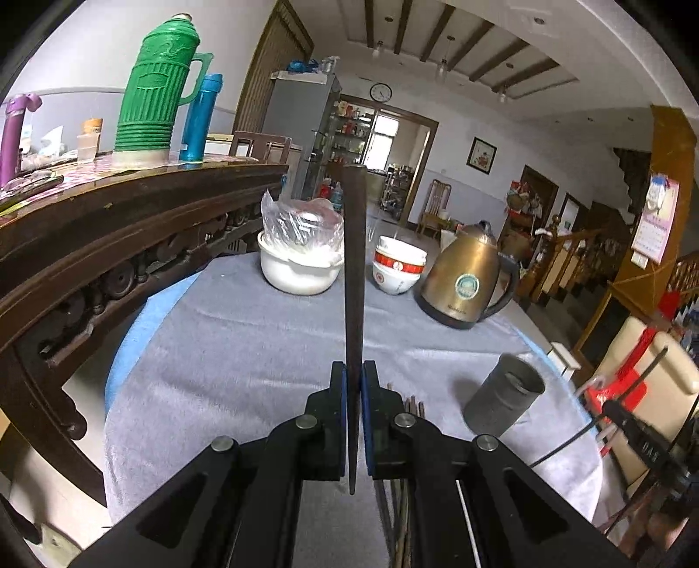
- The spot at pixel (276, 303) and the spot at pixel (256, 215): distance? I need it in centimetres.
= 45.1
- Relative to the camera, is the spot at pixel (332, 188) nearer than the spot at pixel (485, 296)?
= No.
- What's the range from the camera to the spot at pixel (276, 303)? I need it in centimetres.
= 46.7
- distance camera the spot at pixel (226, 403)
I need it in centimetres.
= 26.4
